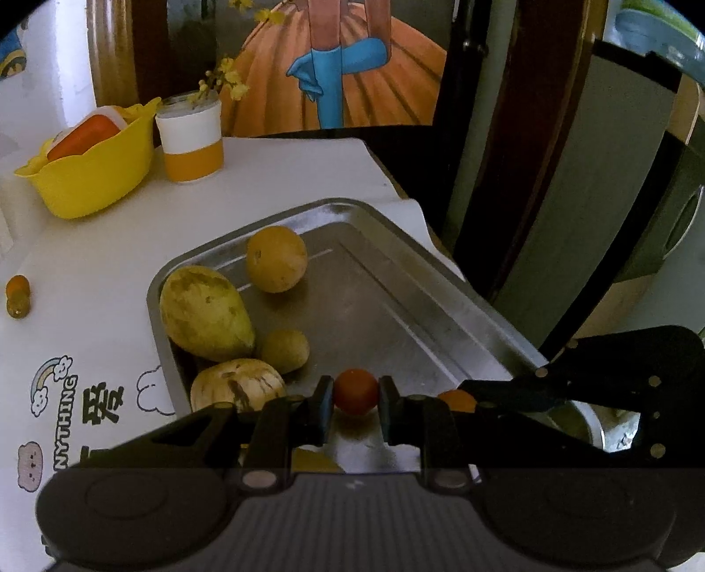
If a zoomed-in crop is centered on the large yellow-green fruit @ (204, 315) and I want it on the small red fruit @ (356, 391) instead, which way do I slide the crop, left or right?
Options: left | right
right
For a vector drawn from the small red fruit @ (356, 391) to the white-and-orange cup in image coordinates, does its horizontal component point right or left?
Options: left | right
left
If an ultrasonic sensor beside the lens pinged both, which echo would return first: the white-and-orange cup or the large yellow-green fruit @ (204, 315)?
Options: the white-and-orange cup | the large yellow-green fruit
the large yellow-green fruit
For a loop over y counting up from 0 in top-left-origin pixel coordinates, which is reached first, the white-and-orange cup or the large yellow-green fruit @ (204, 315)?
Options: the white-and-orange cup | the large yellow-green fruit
the white-and-orange cup
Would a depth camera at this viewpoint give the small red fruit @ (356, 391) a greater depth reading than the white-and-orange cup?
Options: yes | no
no
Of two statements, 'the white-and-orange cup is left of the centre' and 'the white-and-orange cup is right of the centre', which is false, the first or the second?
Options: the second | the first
the second
